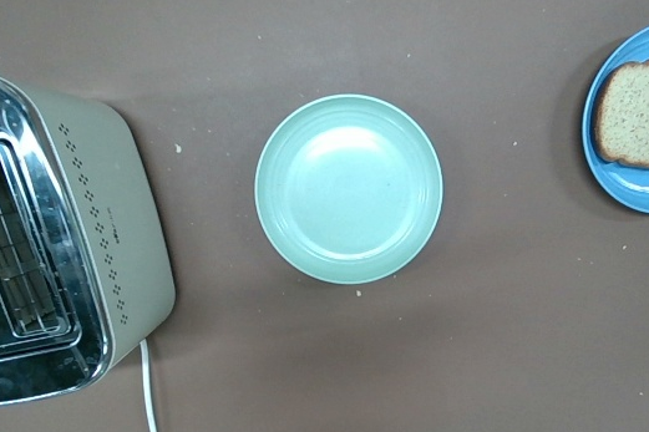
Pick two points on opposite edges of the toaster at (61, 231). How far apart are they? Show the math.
Real size: about 24.5 cm
Edge pixels: (61, 93), (61, 394)
Apparent size = 394 - 93 = 301 px
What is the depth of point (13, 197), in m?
0.368
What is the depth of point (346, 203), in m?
0.530
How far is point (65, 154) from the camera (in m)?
0.362
